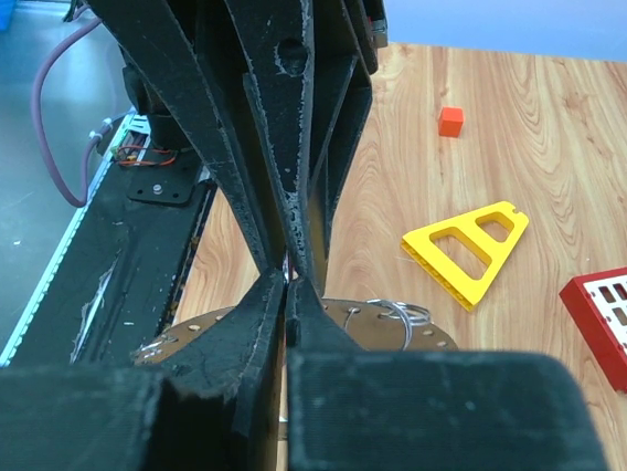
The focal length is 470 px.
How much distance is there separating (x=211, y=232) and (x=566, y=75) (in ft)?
1.780

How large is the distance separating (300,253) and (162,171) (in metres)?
0.430

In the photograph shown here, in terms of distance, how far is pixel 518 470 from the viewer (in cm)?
3.0

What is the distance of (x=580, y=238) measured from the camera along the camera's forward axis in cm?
50.0

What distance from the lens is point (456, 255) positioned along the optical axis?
1.581ft

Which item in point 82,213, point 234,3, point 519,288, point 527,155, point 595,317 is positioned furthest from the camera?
point 527,155

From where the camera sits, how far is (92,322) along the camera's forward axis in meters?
0.431

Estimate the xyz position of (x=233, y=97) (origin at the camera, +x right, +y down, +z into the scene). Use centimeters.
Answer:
(-2.2, -3.7, 12.7)

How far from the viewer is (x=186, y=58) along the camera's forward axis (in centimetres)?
11.6

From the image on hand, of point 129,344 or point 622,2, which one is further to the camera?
point 622,2

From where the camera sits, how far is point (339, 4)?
0.414 feet

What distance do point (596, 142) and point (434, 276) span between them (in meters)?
0.307

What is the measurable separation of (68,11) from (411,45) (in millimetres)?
537

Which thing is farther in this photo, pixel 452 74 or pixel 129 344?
pixel 452 74

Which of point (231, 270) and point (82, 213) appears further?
point (82, 213)

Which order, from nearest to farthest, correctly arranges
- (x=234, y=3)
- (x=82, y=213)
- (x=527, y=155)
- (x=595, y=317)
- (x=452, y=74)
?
(x=234, y=3) < (x=595, y=317) < (x=82, y=213) < (x=527, y=155) < (x=452, y=74)

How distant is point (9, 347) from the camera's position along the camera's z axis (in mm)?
416

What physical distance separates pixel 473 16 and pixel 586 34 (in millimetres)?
177

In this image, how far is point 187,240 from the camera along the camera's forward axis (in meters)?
0.487

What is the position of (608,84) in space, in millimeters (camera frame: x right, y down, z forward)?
(411, -210, 655)

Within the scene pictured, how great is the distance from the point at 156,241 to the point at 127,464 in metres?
0.477

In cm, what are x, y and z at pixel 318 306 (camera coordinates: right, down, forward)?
(0.1, 1.7, 11.3)

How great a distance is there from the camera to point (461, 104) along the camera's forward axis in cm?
62.2
